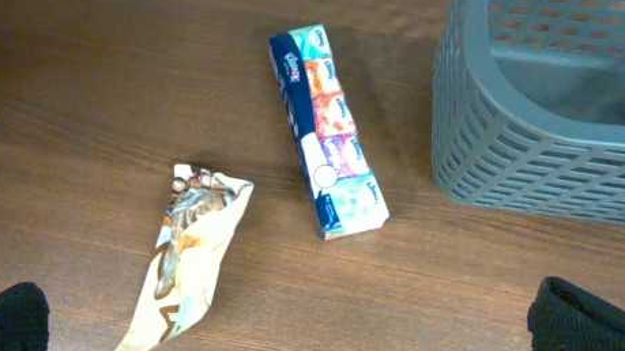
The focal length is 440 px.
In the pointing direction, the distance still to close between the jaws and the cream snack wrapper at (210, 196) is 13in.
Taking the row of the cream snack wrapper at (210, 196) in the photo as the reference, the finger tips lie below it.
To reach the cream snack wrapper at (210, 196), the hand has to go left.
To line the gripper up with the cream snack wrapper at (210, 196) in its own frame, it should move 4in to the left and 7in down.
